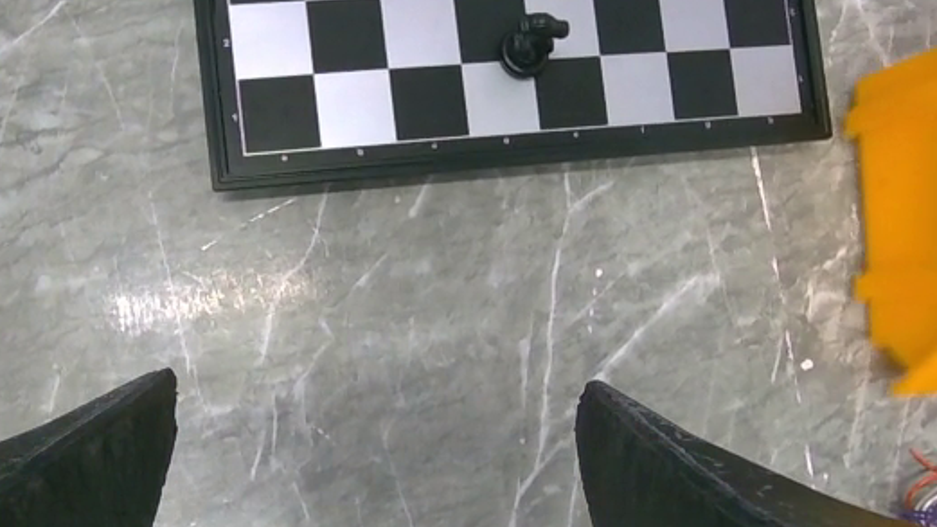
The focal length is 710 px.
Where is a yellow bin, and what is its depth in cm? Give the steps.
Position in the image: (914, 119)
Opposite edges: (912, 58), (912, 393)
Size in the image = 393 - 58 = 335 px
Physical size ≈ 17.1 cm
Distance from the camera = focal length * physical size / size in the image = 710 * 17.1 / 335 = 36.2 cm
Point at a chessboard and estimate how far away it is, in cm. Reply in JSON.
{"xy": [358, 2], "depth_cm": 33.5}
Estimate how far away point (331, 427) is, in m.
0.34
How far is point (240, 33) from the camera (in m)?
0.33
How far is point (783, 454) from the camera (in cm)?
37.5
